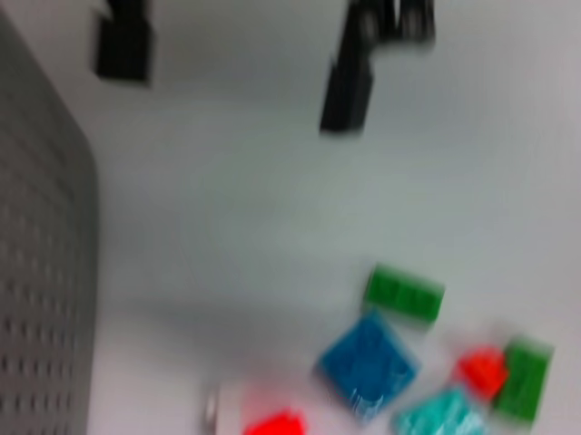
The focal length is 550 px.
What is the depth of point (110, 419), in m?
0.23
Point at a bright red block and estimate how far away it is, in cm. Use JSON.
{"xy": [481, 369], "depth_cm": 23.5}
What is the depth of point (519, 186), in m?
0.27
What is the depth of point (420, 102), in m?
0.28
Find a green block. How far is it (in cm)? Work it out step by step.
Location: (406, 294)
Endpoints: (368, 282), (439, 304)
Apparent span = √((439 - 368)² + (304 - 282)²) = 74 px
Real span ≈ 3.2 cm
Distance from the camera = focal length × real span / apparent span = 550 × 3.2 / 74 = 23.8 cm
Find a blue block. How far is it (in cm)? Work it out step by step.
Location: (369, 367)
Endpoints: (337, 392), (400, 341)
Apparent span = √((400 - 337)² + (392 - 341)²) = 81 px
Real span ≈ 3.6 cm
Distance from the camera = focal length × real span / apparent span = 550 × 3.6 / 81 = 24.4 cm
